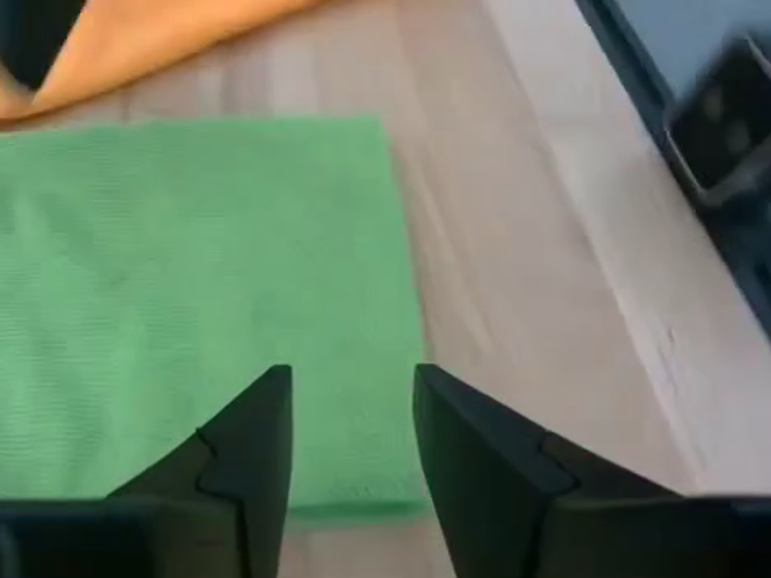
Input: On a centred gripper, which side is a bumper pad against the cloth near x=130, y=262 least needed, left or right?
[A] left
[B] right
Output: B
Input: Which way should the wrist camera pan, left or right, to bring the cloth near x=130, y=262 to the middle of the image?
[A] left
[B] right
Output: A
